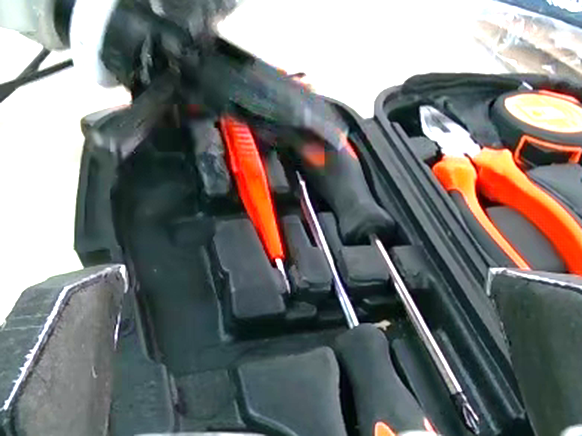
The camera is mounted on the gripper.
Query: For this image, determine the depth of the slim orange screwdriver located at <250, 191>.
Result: Its depth is about 261 mm.
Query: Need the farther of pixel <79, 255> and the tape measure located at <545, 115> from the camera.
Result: I think the tape measure located at <545, 115>.
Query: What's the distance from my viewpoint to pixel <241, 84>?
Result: Pixel <241, 84> sits about 264 mm away.
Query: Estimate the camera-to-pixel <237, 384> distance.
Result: 191 mm from the camera.
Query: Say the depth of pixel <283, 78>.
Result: 271 mm or so.
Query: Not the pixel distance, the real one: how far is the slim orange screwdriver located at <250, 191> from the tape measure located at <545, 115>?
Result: My estimate is 173 mm.
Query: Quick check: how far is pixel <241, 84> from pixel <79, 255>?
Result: My estimate is 104 mm.
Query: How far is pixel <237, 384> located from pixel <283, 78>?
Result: roughly 144 mm
